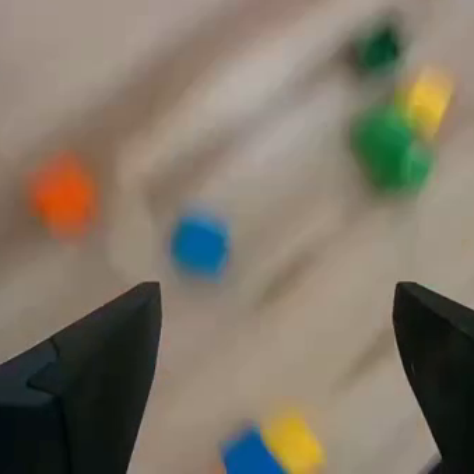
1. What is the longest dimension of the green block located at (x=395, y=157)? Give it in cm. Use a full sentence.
Tip to tip, the green block located at (x=395, y=157) measures about 6.5 centimetres.
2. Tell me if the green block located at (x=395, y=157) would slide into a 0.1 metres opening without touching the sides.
Yes.
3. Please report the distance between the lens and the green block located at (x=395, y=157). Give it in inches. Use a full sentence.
Measured from the camera, the green block located at (x=395, y=157) is 12.6 inches away.
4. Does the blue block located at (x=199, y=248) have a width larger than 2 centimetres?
Yes.
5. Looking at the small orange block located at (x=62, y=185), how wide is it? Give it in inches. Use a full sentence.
Side to side, the width of the small orange block located at (x=62, y=185) is about 1.5 inches.
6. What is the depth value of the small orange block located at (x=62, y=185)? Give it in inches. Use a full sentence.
The distance from the camera to the small orange block located at (x=62, y=185) is 11.0 inches.
